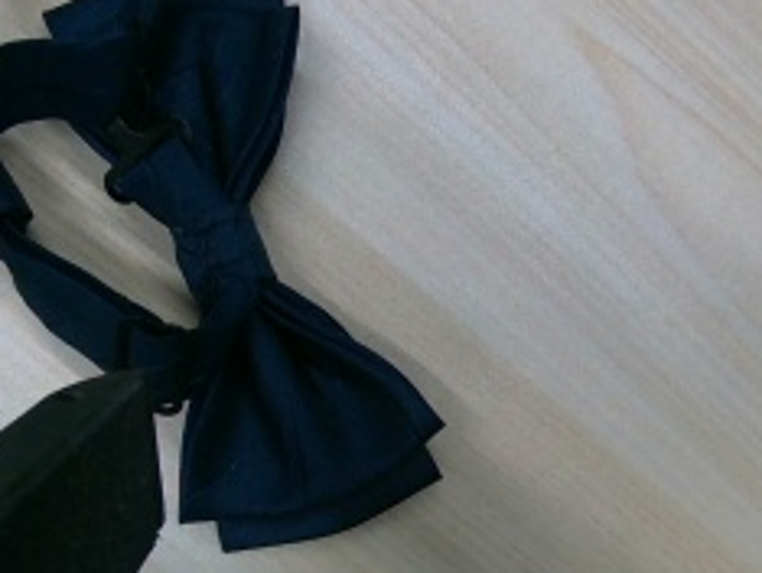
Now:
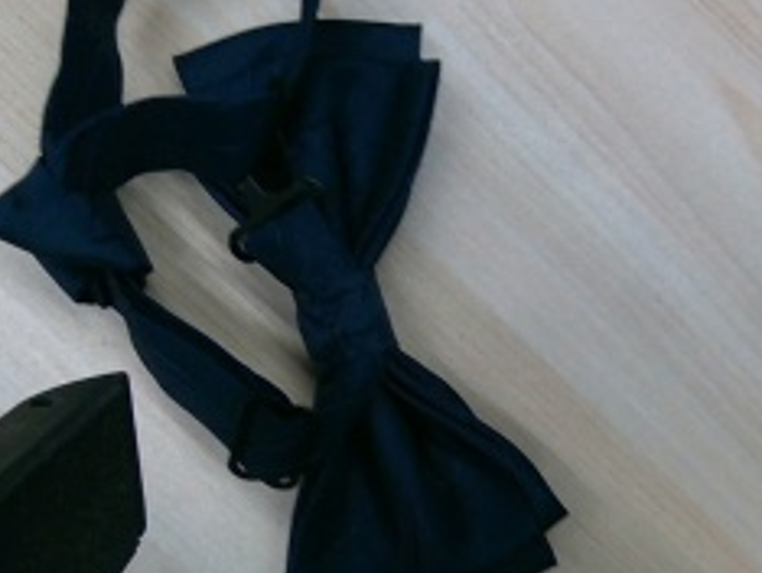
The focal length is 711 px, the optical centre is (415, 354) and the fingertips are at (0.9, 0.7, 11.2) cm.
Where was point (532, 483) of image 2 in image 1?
[412, 401]
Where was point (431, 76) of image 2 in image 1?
[291, 21]
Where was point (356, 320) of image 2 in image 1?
[229, 250]
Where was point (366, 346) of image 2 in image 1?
[241, 274]
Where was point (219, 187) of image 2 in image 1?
[91, 131]
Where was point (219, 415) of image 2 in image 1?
[101, 345]
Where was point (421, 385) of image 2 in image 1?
[301, 313]
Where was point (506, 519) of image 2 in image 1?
[388, 435]
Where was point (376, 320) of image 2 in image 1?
[250, 249]
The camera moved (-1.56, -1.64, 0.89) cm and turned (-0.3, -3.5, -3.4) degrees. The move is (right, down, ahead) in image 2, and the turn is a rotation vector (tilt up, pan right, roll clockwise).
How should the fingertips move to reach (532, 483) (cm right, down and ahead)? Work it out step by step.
Same point in image 1: (412, 401)
Lens distortion: small
Corrected for the turn = (412, 401) rotated by (0.3, 3.5, 3.4) degrees = (453, 398)
Shift in y = 398 - 483 = -85 px
Pixels from centre = 398 - 354 = 44 px
Depth = (focal length * move down - pixels from centre * move ahead) / shift = (711 * (-1.64) - 44 * 0.89) / (-85) = (-1166.04 - 39.16) / (-85) = -1205.2 / (-85) = 14.2 cm
Right of the camera = (x - centre x) * depth / focal length = (532 - 415) * 14.2 / 711 = 2.3 cm
Down from the camera = (y - centre y) * depth / focal length = (483 - 354) * 14.2 / 711 = 2.6 cm
From the fingertips = (right, down, depth) - fingertips = (2.3, 2.6, 14.2) - (0.9, 0.7, 11.2) = (1.4, 1.9, 3.0) cm
If I closed now, would that point be between the fingertips? no
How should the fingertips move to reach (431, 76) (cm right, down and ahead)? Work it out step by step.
Same point in image 1: (291, 21)
Lens distortion: small
Corrected for the turn = (291, 21) rotated by (0.3, 3.5, 3.4) degrees = (355, 14)
Shift in x = 355 - 431 = -76 px
Pixels from centre = 355 - 415 = -60 px
Depth = (focal length * move right - pixels from centre * move ahead) / shift = (711 * (-1.56) - (-60) * 0.89) / (-76) = (-1109.16 - (-53.4)) / (-76) = -1055.76 / (-76) = 13.9 cm
Right of the camera = (x - centre x) * depth / focal length = (431 - 415) * 13.9 / 711 = 0.3 cm
Down from the camera = (y - centre y) * depth / focal length = (76 - 354) * 13.9 / 711 = -5.4 cm
From the fingertips = (right, down, depth) - fingertips = (0.3, -5.4, 13.9) - (0.9, 0.7, 11.2) = (-0.6, -6.1, 2.7) cm
If I closed now, would that point be between the fingertips? no
